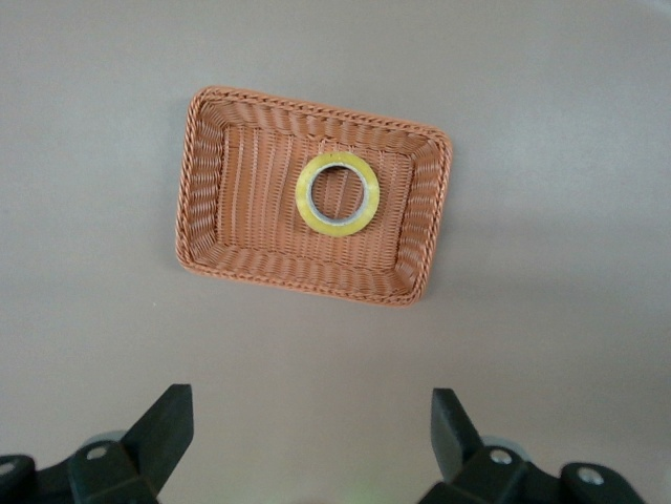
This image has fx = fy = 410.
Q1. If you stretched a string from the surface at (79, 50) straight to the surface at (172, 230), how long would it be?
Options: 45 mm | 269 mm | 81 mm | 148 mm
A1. 269 mm

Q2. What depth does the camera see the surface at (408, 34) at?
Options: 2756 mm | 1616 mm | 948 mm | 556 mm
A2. 556 mm

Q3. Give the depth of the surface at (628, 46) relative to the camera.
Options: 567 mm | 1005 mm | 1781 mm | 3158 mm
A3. 567 mm

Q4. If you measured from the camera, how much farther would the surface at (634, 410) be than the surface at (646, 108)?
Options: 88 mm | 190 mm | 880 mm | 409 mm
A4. 88 mm

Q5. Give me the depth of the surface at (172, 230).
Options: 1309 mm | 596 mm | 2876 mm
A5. 596 mm

